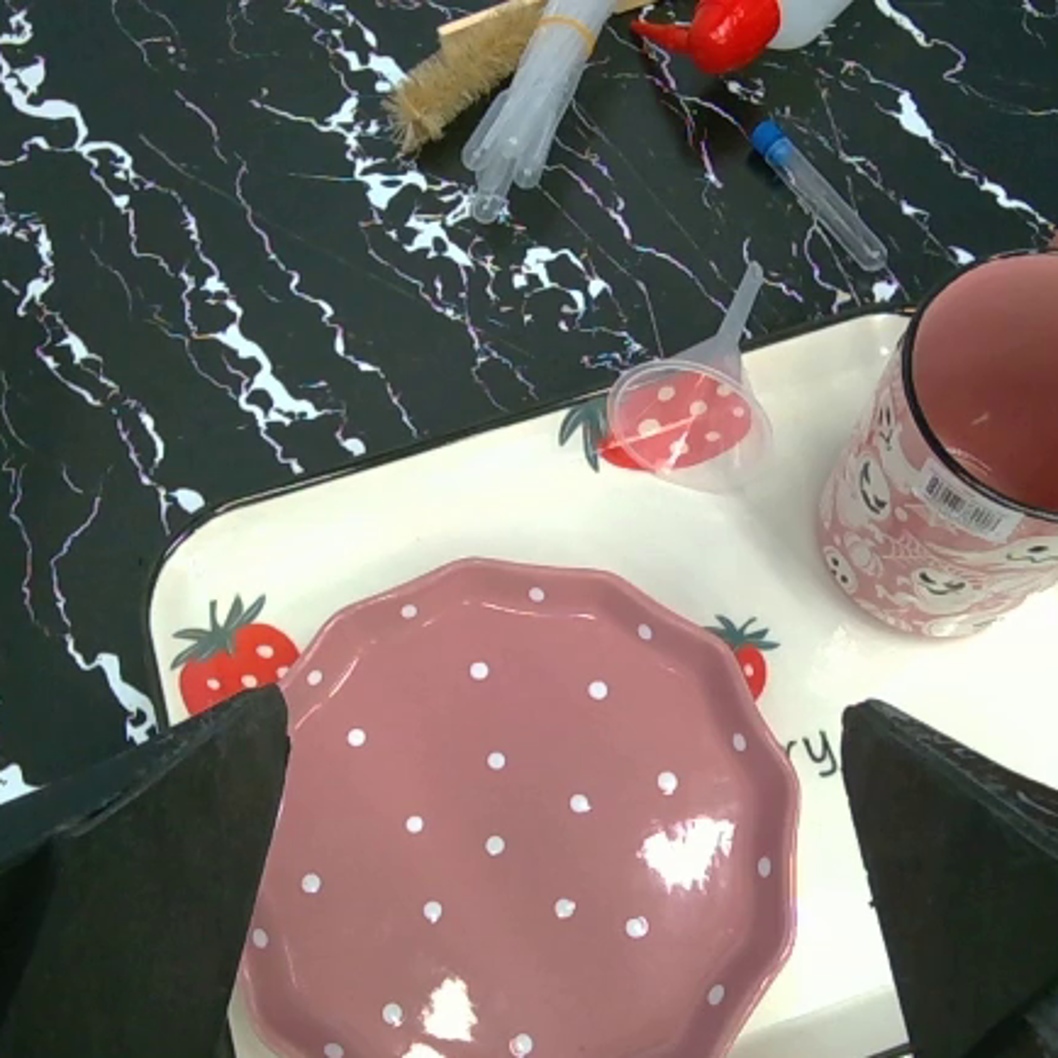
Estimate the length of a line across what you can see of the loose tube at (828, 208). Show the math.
Real span ≈ 8.7 cm
Opposite edges: (758, 129), (881, 267)
Span in pixels = √((881 - 758)² + (267 - 129)²) = 185 px
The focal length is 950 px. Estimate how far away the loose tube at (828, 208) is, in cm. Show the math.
Distance = focal length · real span / span in pixels = 950 · 8.7 / 185 = 44.7 cm
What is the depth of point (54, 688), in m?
0.364
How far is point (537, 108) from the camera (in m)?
0.411
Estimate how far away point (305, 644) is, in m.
0.363
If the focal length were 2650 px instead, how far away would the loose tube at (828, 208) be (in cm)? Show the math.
Distance = focal length · real span / span in pixels = 2650 · 8.7 / 185 = 124.6 cm
